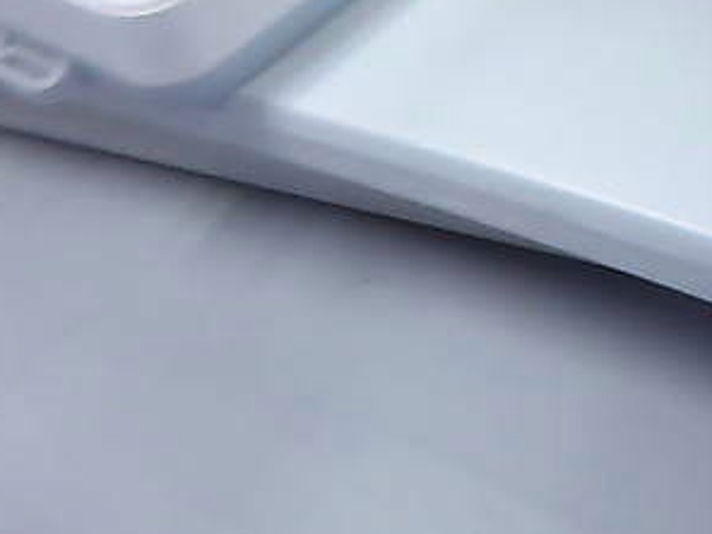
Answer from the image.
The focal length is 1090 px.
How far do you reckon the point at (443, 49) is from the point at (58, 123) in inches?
approximately 4.7 in
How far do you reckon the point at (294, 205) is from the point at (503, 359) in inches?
approximately 3.0 in
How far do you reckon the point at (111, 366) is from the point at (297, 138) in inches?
approximately 3.0 in
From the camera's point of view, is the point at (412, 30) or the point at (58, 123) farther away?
the point at (58, 123)
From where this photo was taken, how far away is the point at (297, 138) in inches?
approximately 8.9 in
